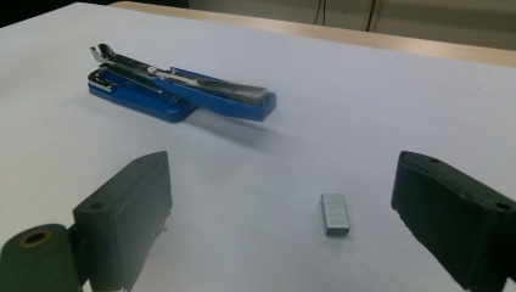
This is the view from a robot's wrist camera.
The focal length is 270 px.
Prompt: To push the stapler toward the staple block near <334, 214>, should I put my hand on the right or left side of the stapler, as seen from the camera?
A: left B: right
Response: A: left

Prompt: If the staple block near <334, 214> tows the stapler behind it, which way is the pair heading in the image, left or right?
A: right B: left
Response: A: right

